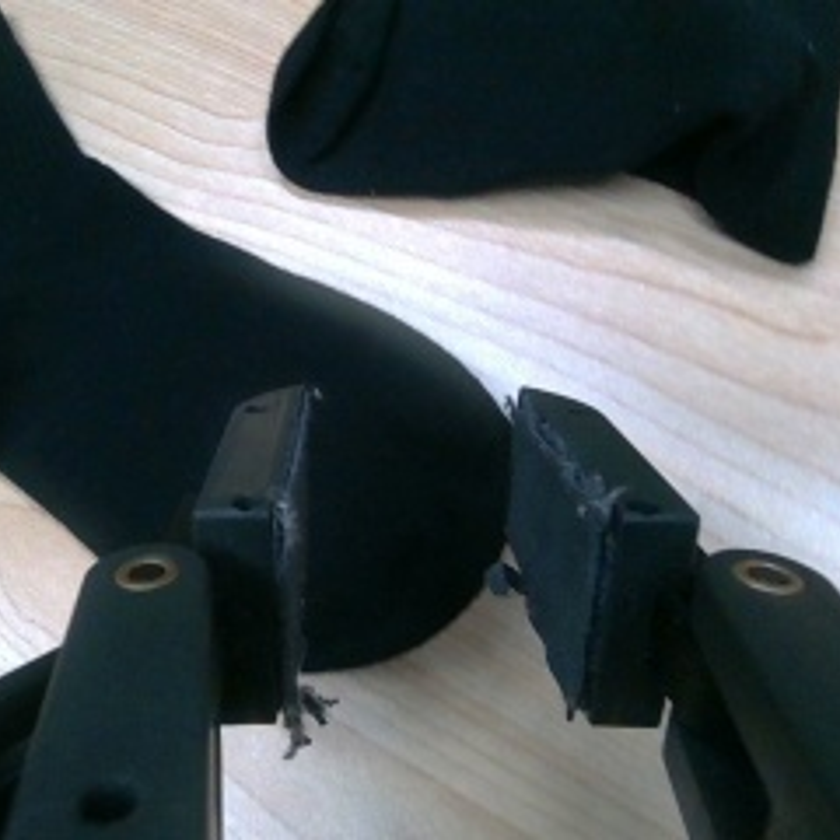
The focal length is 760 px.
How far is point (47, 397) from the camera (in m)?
0.189
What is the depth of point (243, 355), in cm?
18.0
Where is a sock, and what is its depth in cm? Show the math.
Location: (446, 96)
Opposite edges: (271, 131), (834, 131)
Apparent size = 834 - 271 = 563 px
Actual size ≈ 13.5 cm
Depth = focal length * actual size / apparent size = 760 * 13.5 / 563 = 18.2 cm
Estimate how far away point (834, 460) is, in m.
0.147
